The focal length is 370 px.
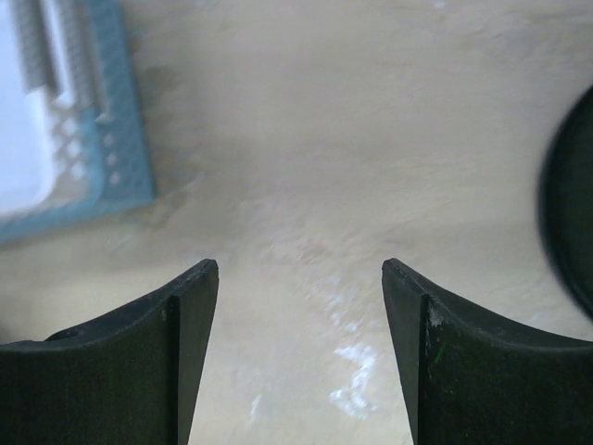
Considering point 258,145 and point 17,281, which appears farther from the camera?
point 17,281

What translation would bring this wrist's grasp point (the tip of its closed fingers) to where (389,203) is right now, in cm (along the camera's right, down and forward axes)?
(6.9, -3.4, 13.4)

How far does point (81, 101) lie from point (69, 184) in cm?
5.8

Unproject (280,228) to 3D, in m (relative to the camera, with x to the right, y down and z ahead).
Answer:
(-0.018, 0.001, 0.301)

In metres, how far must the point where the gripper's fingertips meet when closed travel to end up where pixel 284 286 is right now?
0.155

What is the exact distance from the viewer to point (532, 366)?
2.06 inches

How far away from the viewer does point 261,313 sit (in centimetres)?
30.4

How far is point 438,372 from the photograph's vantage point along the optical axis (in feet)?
0.291

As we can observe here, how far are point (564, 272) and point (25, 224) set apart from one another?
418mm

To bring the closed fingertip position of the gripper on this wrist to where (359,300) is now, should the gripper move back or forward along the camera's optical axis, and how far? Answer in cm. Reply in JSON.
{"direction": "forward", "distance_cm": 14.0}

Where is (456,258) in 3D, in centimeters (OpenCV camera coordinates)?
(11.7, 2.3, 27.5)

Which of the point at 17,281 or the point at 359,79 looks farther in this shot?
the point at 17,281

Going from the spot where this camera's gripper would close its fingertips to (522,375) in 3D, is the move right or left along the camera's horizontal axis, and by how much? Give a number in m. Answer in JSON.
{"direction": "right", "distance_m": 0.035}

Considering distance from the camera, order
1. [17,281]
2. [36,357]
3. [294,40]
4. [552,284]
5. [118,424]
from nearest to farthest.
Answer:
[36,357], [118,424], [552,284], [294,40], [17,281]

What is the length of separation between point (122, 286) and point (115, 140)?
13.5 centimetres

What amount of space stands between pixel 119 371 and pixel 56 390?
0.015 m

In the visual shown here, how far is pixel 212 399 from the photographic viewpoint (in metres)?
0.314

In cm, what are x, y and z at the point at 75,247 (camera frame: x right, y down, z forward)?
(-21.3, 1.9, 33.8)

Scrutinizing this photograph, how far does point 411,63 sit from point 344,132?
73 millimetres

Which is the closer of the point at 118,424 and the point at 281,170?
the point at 118,424

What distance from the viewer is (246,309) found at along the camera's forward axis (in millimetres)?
307

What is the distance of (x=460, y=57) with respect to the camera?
10.73 inches

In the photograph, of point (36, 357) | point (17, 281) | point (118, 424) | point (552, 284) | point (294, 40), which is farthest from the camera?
point (17, 281)

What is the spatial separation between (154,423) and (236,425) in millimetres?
255

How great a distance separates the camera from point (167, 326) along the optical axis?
94 millimetres

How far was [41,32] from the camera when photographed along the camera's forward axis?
21.6 centimetres

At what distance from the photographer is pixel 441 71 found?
27.5 cm
